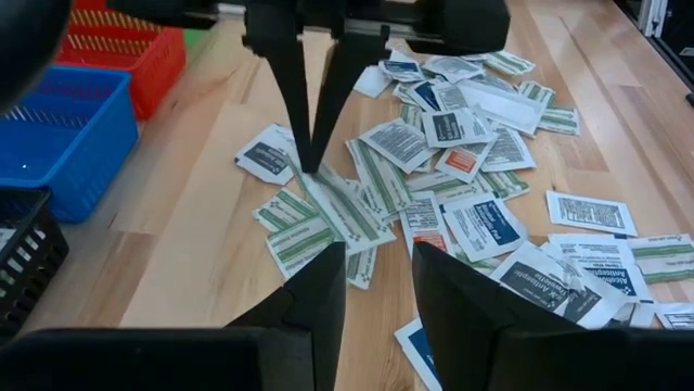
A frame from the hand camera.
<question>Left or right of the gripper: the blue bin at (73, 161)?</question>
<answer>left</answer>
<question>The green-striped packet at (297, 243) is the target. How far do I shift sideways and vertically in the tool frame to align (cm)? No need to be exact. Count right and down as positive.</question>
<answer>(-5, 6)</answer>
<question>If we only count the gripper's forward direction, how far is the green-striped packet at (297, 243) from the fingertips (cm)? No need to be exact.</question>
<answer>12</answer>
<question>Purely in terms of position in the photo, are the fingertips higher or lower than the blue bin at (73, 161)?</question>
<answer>lower</answer>
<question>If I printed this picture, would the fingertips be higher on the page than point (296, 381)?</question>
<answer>yes</answer>
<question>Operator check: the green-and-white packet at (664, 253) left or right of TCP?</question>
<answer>right</answer>
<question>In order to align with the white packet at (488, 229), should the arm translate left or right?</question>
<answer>right</answer>
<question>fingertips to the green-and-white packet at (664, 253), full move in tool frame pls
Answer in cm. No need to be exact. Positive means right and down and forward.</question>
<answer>(22, 7, 13)</answer>
